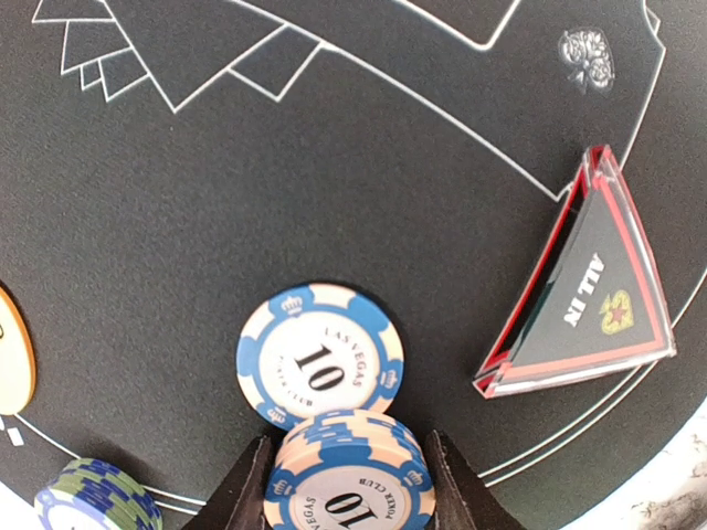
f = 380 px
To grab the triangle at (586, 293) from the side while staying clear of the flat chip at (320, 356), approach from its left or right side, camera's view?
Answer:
right
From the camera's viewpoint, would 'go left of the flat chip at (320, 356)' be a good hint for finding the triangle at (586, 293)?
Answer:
no
